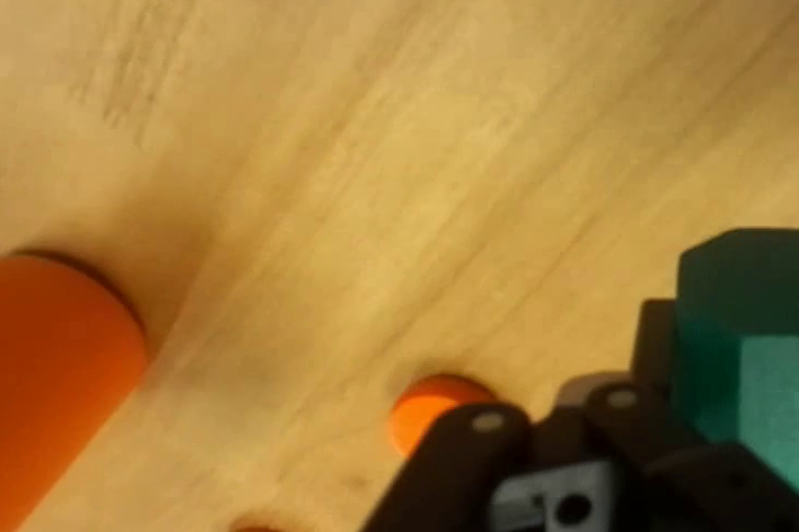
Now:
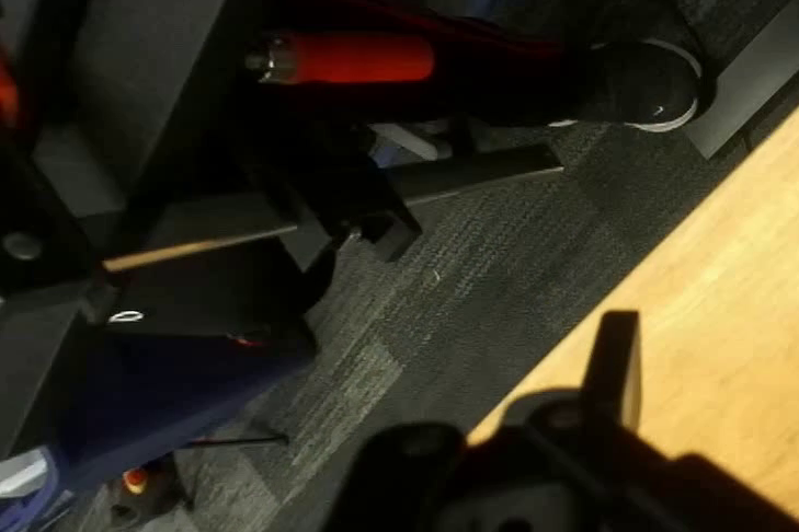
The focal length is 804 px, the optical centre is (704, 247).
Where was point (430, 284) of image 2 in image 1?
out of view
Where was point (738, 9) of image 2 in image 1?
out of view
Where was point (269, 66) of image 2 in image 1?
out of view
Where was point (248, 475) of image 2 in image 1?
out of view
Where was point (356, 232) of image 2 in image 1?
out of view
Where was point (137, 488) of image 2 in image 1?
out of view
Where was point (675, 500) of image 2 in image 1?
on the gripper
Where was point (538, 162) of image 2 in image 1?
out of view
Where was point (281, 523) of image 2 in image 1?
out of view
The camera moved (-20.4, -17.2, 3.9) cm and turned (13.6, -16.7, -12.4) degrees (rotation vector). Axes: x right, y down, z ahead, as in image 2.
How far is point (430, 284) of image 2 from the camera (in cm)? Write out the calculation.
Match in image 1: out of view, so can't triangulate
Depth ≈ 135.2 cm
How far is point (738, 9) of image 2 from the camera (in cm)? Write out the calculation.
Match in image 1: out of view, so can't triangulate
Depth ≈ 101.0 cm
